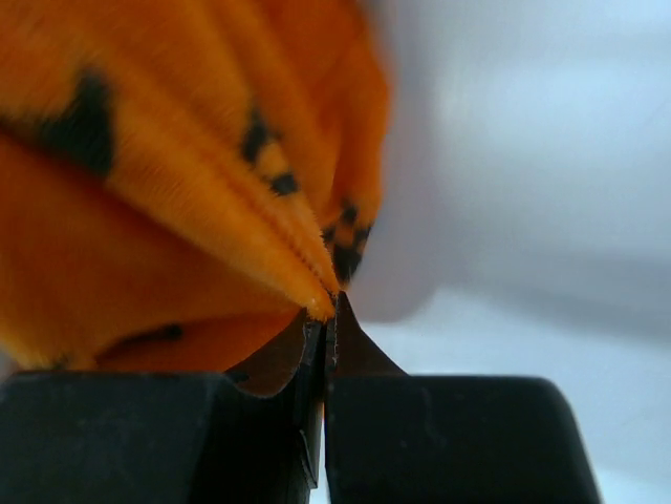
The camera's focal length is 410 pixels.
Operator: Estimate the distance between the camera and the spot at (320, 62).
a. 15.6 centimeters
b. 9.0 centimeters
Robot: a
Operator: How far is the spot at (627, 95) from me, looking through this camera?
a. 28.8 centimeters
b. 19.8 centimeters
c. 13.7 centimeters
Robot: c
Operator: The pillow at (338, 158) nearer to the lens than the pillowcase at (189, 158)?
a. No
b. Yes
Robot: a
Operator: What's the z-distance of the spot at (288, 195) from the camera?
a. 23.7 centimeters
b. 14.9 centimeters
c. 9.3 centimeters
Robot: b
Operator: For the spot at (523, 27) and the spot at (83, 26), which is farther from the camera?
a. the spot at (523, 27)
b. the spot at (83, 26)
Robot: a
